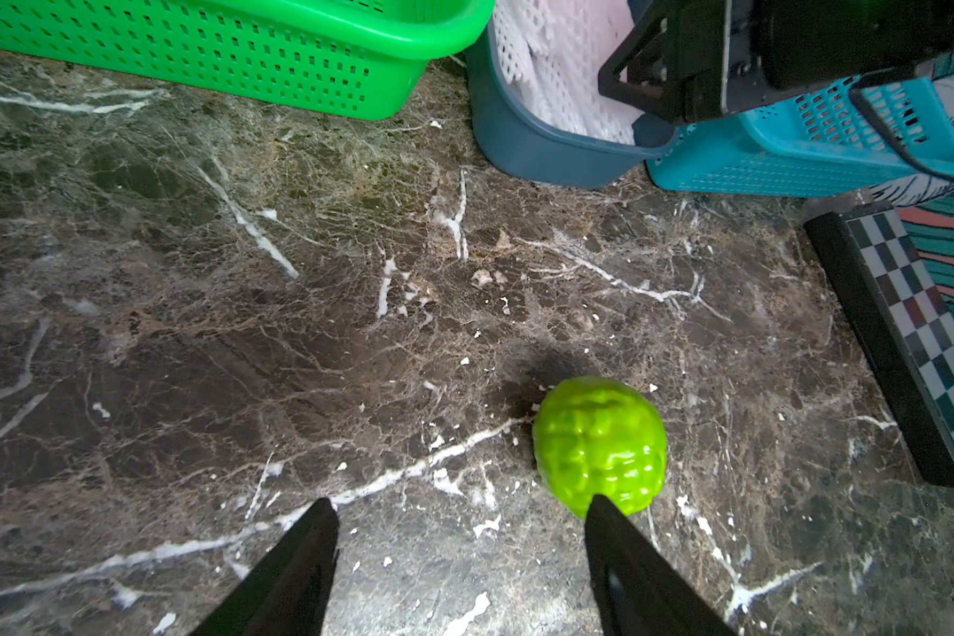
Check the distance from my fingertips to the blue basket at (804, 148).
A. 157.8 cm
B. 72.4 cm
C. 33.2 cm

C.

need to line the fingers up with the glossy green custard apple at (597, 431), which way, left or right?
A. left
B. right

B.

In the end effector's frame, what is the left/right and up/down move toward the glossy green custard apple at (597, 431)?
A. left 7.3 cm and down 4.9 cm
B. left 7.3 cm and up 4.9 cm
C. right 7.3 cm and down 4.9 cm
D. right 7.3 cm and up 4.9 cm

C.

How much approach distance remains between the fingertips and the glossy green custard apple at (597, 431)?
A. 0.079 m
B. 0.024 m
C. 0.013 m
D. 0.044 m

A.

